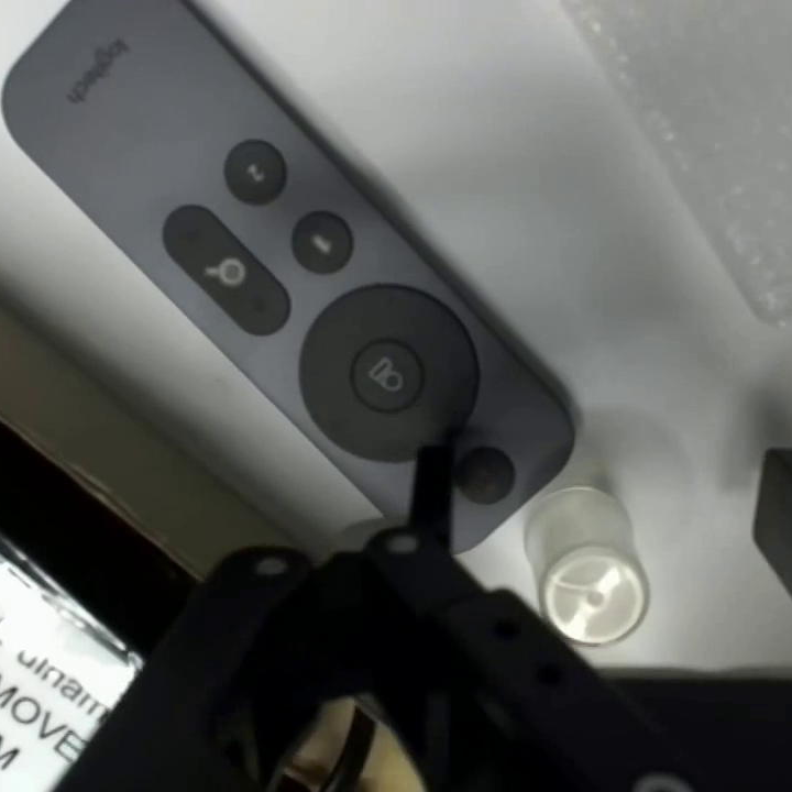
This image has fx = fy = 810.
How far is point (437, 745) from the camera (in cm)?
10.4
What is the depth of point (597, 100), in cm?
16.6
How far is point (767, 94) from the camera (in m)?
0.162
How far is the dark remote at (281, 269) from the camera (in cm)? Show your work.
Real span: about 4.5 cm
Edge pixels: (210, 339), (361, 191)
Span in the image = sqrt((361 - 210)^2 + (339 - 191)^2) = 211 px
Depth = focal length * real span / span in the image = 810 * 4.5 / 211 = 17.3 cm
